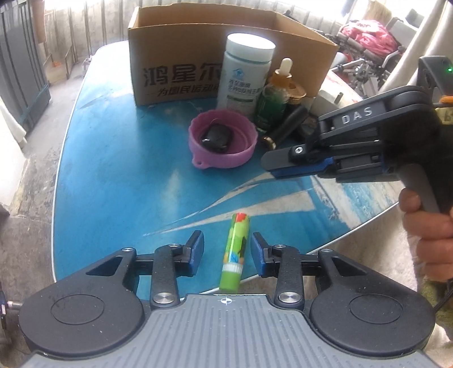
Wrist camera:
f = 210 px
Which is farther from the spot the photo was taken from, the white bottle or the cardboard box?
the cardboard box
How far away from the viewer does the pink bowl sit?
~19.2 cm
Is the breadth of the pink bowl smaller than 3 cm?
no
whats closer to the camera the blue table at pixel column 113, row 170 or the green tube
the green tube
